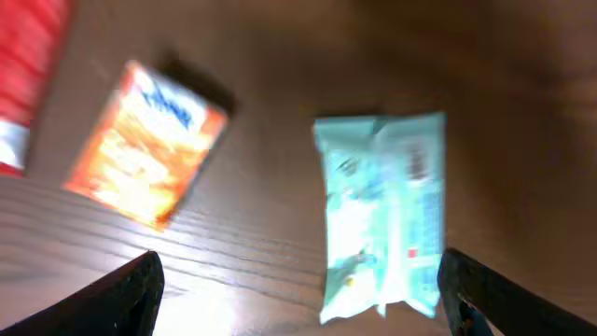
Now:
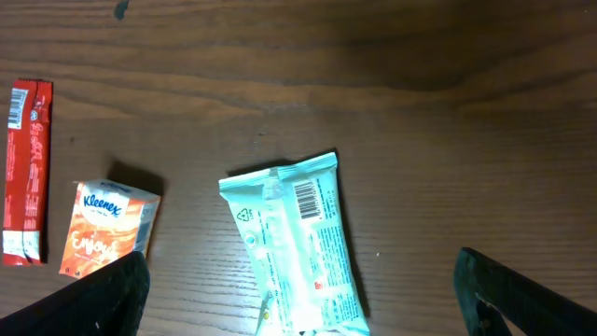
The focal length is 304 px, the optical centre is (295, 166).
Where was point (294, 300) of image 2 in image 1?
[385, 267]
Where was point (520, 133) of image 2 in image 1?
[589, 142]
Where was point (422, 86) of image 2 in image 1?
[530, 75]
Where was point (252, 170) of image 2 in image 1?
[350, 115]
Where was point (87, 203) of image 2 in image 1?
[144, 99]
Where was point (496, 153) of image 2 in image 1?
[568, 155]
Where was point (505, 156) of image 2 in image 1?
[573, 159]
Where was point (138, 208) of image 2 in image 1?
[216, 125]
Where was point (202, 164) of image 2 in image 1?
[293, 93]
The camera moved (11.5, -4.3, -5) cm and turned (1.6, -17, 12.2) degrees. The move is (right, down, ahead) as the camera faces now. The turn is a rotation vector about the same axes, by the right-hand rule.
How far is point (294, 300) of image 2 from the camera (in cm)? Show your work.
Same point in image 1: (385, 267)
Lens distortion: small
Corrected for the turn = (385, 267) rotated by (-1.6, 17, -12.2) degrees = (523, 258)
Disparity in x = 523 - 294 = 229 px
Pixels from centre = 523 - 295 = 228 px
Depth = (focal length * move right - pixels from centre * move ahead) / disparity = (304 * 11.5 - 228 * (-5)) / 229 = (3496 - (-1140)) / 229 = 4636 / 229 = 20.2 cm
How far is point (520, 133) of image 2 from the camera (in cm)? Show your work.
Same point in image 1: (589, 142)
Lens distortion: small
Corrected for the turn = (589, 142) rotated by (-1.6, 17, -12.2) degrees = (820, 39)
Disparity in x = 820 - 520 = 300 px
Pixels from centre = 820 - 295 = 525 px
Depth = (focal length * move right - pixels from centre * move ahead) / disparity = (304 * 11.5 - 525 * (-5)) / 300 = (3496 - (-2625)) / 300 = 6121 / 300 = 20.4 cm
